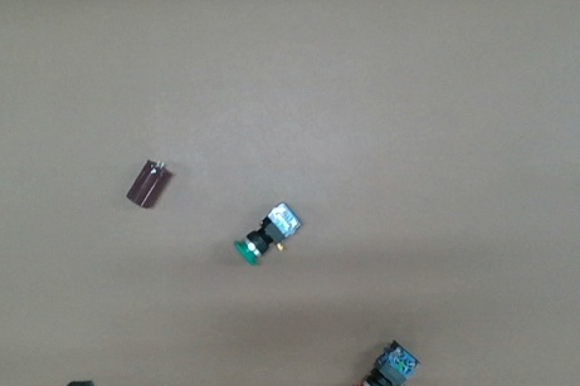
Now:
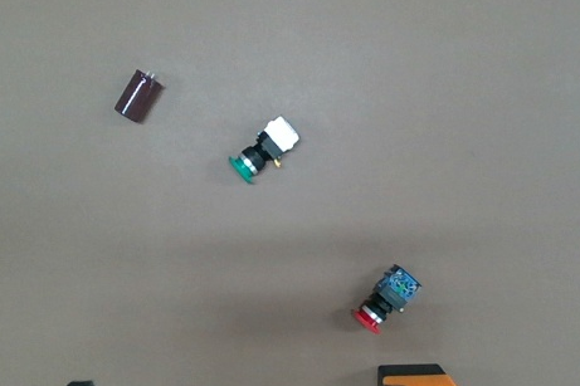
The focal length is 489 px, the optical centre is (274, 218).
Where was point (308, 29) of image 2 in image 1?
[309, 120]
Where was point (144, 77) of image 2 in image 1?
[154, 167]
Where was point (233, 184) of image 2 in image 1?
[238, 265]
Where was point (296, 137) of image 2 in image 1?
[298, 222]
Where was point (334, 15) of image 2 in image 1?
[332, 108]
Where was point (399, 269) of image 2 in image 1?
[398, 346]
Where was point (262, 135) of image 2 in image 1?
[265, 220]
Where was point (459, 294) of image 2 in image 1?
[457, 369]
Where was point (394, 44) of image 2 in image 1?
[389, 134]
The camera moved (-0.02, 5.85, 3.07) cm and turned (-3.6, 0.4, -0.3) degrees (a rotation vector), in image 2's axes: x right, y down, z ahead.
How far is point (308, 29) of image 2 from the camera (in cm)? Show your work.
Match in image 1: (309, 120)
Lens distortion: small
With the camera's turn undone = (309, 120) rotated by (3.6, -0.4, 0.3) degrees = (307, 88)
Disparity in y = 88 − 29 = 59 px
Pixels from centre = 88 − 218 = -130 px
Depth = (focal length × move down − pixels from centre × move ahead) / disparity = (489 × 5.85 − (-130) × 3.07) / 59 = (2860.65 − (-399.1)) / 59 = 3259.75 / 59 = 55.2 cm
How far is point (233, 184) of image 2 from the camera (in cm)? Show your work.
Match in image 1: (238, 265)
Lens distortion: small
With the camera's turn undone = (238, 265) rotated by (3.6, -0.4, 0.3) degrees = (235, 234)
Disparity in y = 234 − 184 = 50 px
Pixels from centre = 234 − 218 = 16 px
Depth = (focal length × move down − pixels from centre × move ahead) / disparity = (489 × 5.85 − 16 × 3.07) / 50 = (2860.65 − 49.12) / 50 = 2811.53 / 50 = 56.2 cm
